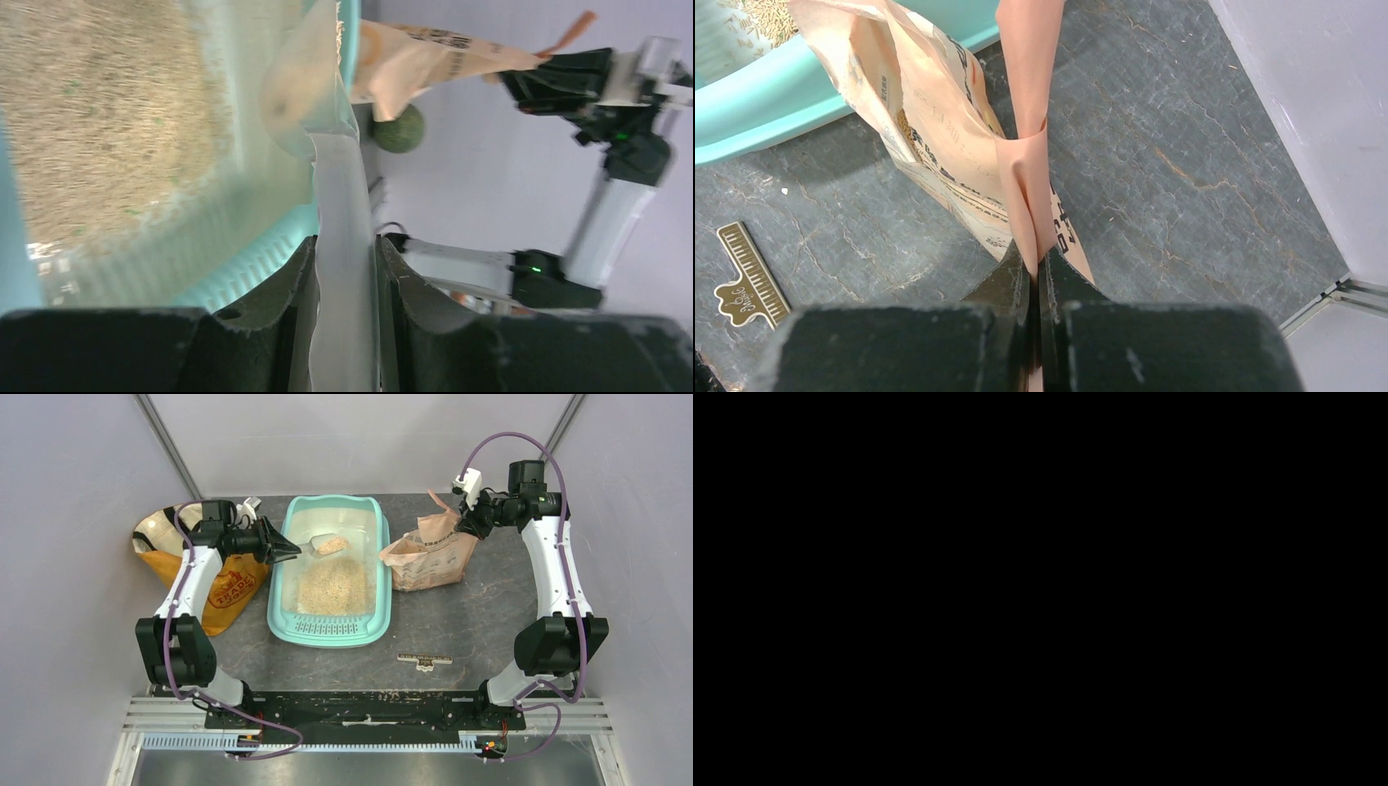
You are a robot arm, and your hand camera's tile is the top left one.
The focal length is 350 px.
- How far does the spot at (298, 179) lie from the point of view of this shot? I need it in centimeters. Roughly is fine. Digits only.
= 43
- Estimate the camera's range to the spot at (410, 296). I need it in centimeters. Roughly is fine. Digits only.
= 8
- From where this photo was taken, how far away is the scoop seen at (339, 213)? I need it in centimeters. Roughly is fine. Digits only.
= 13
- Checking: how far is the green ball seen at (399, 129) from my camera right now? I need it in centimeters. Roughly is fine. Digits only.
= 77
